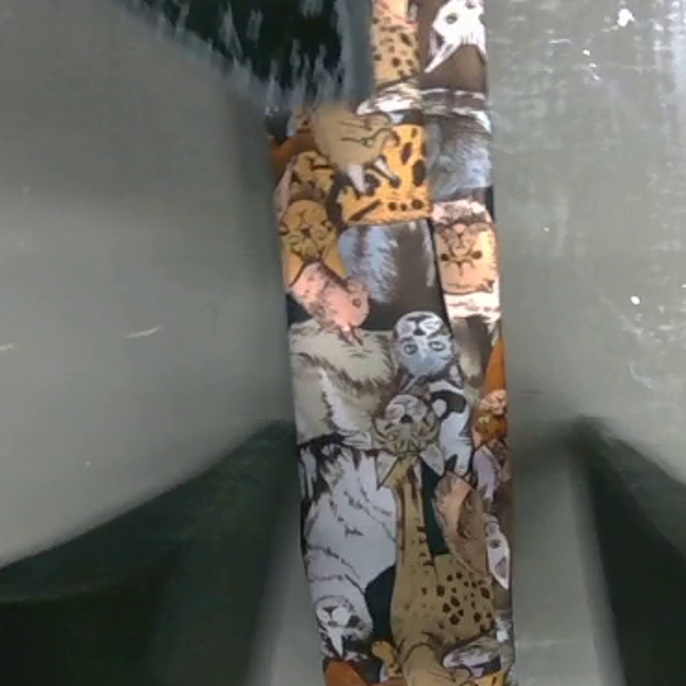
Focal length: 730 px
Along the direction of approach, how far does the fabric seen at x=384, y=193 lie ahead of the tips? In millimetres, please. Roughly is fine.
Roughly 23 mm.
Determine the left-right offset of the fabric seen at x=384, y=193 from the fingertips. In millimetres, please. Roughly is fine.
9 mm to the left.
